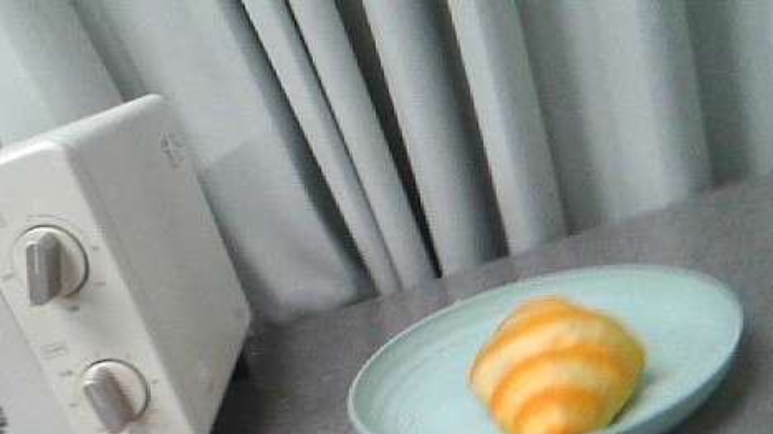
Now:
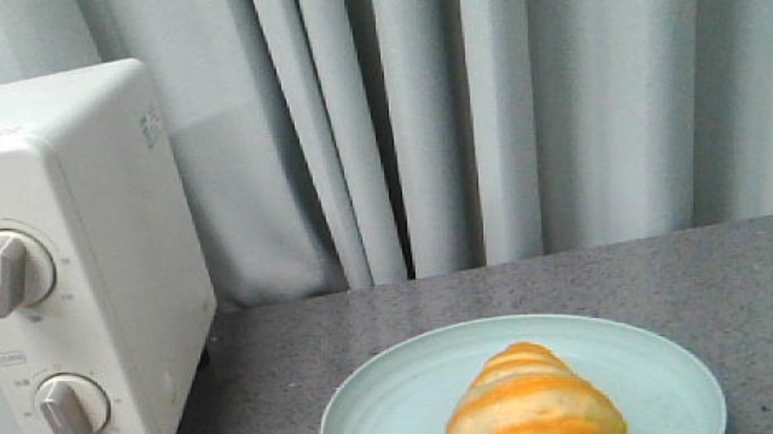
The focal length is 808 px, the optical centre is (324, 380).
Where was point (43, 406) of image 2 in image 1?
[86, 390]
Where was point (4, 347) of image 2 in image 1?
[47, 339]
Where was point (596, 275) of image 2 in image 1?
[618, 246]
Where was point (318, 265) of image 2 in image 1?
[349, 280]
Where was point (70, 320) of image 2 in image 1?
[104, 307]
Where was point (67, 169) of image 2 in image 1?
[88, 167]
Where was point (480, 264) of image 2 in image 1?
[505, 254]
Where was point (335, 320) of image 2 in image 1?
[366, 321]
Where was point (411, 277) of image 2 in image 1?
[438, 276]
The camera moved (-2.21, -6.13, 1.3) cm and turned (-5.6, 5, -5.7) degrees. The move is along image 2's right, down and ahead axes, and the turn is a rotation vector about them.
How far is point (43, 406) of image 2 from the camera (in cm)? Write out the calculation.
In image 1: (86, 390)
Lens distortion: small
Corrected for the turn = (86, 390) rotated by (5.6, -5, 5.7) degrees = (10, 282)
Parallax in y = 282 - 406 = -124 px
Pixels from centre = 282 - 380 = -98 px
Depth = (focal length * move down - pixels from centre * move ahead) / parallax = (808 * (-6.13) - (-98) * 1.3) / (-124) = (-4953.04 - (-127.4)) / (-124) = -4825.64 / (-124) = 38.9 cm
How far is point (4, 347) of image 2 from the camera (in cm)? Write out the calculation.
In image 1: (47, 339)
Lens distortion: small
Corrected for the turn = (47, 339) rotated by (5.6, -5, 5.7) degrees = (-28, 224)
Parallax in y = 224 - 347 = -123 px
Pixels from centre = 224 - 380 = -156 px
Depth = (focal length * move down - pixels from centre * move ahead) / parallax = (808 * (-6.13) - (-156) * 1.3) / (-123) = (-4953.04 - (-202.8)) / (-123) = -4750.24 / (-123) = 38.6 cm
